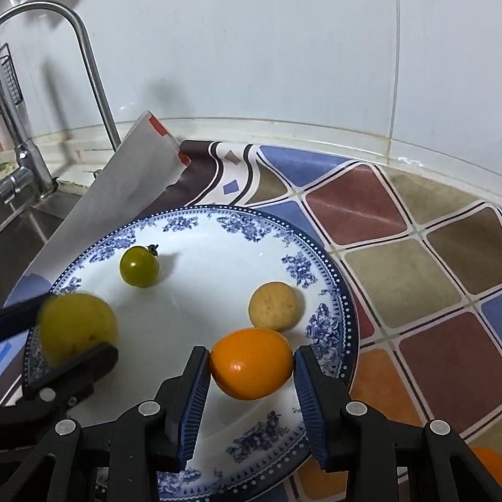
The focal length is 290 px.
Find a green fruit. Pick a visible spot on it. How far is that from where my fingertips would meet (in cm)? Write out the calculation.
Where the fingertips would meet: at (254, 354), depth ~ 12.9 cm
Green fruit: at (139, 263), depth ~ 18.3 cm
Ahead = object depth - fingertip depth = 18.3 - 12.9 = 5.4 cm
Right of the fingertips ~ -7.6 cm
Down from the fingertips ~ -4.4 cm
Total distance = sqrt(ahead**2 + right**2 + down**2) = sqrt(5.4**2 + (-7.6)**2 + (-4.4)**2) = 10.3 cm
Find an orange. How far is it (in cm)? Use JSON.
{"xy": [251, 362], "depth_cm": 11.0}
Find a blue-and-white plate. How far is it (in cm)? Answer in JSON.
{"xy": [217, 252], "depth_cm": 20.8}
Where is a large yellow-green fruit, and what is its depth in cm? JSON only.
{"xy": [74, 322], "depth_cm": 13.1}
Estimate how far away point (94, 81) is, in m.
0.175
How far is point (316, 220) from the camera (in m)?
0.231
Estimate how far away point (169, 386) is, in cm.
9.0
